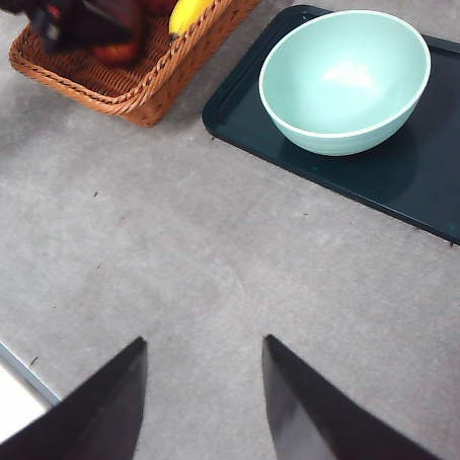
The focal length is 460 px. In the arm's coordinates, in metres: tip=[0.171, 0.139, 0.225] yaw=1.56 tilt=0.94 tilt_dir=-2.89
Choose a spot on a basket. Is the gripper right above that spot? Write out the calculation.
Basket: pixel (139, 93)
Spot straight below the gripper: (307, 441)
Offset right in the picture ≈ -0.102 m
Offset up in the picture ≈ 0.263 m
Picture right, in the arm's axes = (cos(yaw), sin(yaw)) = (cos(1.56), sin(1.56)) = (0.011, 1.000)
Picture up, in the arm's axes = (-sin(yaw), cos(yaw)) = (-1.000, 0.011)
Move = offset right · picture right + offset up · picture up = -0.102 · (0.011, 1.000) + 0.263 · (-1.000, 0.011) = (-0.264, -0.099) m
New position = tip + move = (0.171, 0.139) + (-0.264, -0.099) = (-0.093, 0.040) m
Length of the move = √((-0.264)² + (-0.099)²) = 0.282 m
Lined up (within 0.02 m)? 0.282 ≥ 0.02, so no
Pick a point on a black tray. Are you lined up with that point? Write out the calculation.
Black tray: pixel (443, 176)
Spot straight below the gripper: (307, 441)
Offset right in the picture ≈ 0.117 m
Offset up in the picture ≈ 0.175 m
Picture right, in the arm's axes = (cos(yaw), sin(yaw)) = (cos(1.56), sin(1.56)) = (0.011, 1.000)
Picture up, in the arm's axes = (-sin(yaw), cos(yaw)) = (-1.000, 0.011)
Move = offset right · picture right + offset up · picture up = 0.117 · (0.011, 1.000) + 0.175 · (-1.000, 0.011) = (-0.174, 0.119) m
New position = tip + move = (0.171, 0.139) + (-0.174, 0.119) = (-0.003, 0.258) m
Length of the move = √((-0.174)² + 0.119²) = 0.211 m
Lined up (within 0.02 m)? 0.211 ≥ 0.02, so no
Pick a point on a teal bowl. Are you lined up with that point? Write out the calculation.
Teal bowl: pixel (343, 80)
Spot straight below the gripper: (307, 441)
Offset right in the picture ≈ 0.062 m
Offset up in the picture ≈ 0.279 m
Picture right, in the arm's axes = (cos(yaw), sin(yaw)) = (cos(1.56), sin(1.56)) = (0.011, 1.000)
Picture up, in the arm's axes = (-sin(yaw), cos(yaw)) = (-1.000, 0.011)
Move = offset right · picture right + offset up · picture up = 0.062 · (0.011, 1.000) + 0.279 · (-1.000, 0.011) = (-0.278, 0.065) m
New position = tip + move = (0.171, 0.139) + (-0.278, 0.065) = (-0.107, 0.204) m
Length of the move = √((-0.278)² + 0.065²) = 0.285 m
Lined up (within 0.02 m)? 0.285 ≥ 0.02, so no
